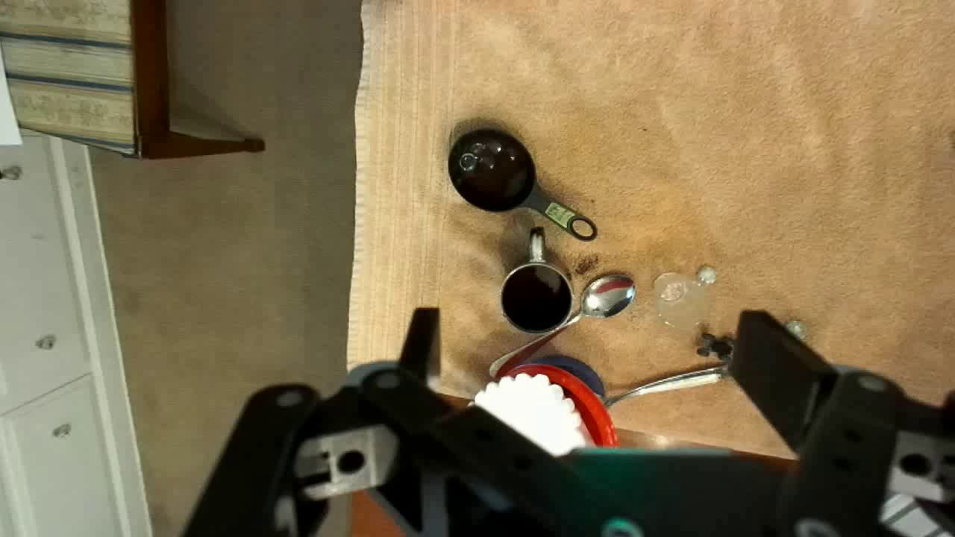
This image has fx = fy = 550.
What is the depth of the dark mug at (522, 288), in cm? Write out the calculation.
True size ≈ 6.6 cm
Opposite edges: (500, 300), (560, 270)
Size in pixels = √((560 - 500)² + (300 - 270)²) = 67 px
Depth = focal length × true size / size in pixels = 550 × 6.6 / 67 = 54.2 cm
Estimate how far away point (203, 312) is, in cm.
160.8
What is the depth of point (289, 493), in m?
0.09
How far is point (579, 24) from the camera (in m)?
0.55
